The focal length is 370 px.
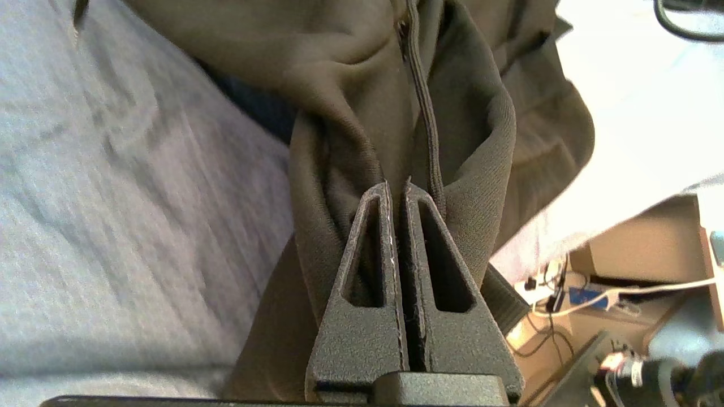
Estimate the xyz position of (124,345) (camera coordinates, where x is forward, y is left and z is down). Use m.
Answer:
(0.239, 0.152, 0.093)

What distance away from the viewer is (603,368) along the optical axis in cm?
52.0

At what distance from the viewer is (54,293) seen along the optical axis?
0.734 feet

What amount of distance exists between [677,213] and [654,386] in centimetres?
83.9

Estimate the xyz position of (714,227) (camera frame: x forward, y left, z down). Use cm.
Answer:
(97.5, -95.3, 7.1)

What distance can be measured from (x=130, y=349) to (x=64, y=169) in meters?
0.122

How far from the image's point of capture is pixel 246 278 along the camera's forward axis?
272 millimetres

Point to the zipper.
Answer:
(424,113)

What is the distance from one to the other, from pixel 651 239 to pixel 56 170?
4.710ft

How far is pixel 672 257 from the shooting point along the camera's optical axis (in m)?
1.086

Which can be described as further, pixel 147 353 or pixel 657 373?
pixel 657 373

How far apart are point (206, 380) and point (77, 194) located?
0.148m

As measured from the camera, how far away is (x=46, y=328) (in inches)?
8.73

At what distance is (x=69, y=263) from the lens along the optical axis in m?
0.228

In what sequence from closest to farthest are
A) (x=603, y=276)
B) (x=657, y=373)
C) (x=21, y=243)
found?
1. (x=21, y=243)
2. (x=657, y=373)
3. (x=603, y=276)

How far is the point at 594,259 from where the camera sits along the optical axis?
1.305 metres

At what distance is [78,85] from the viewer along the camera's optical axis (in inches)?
9.70
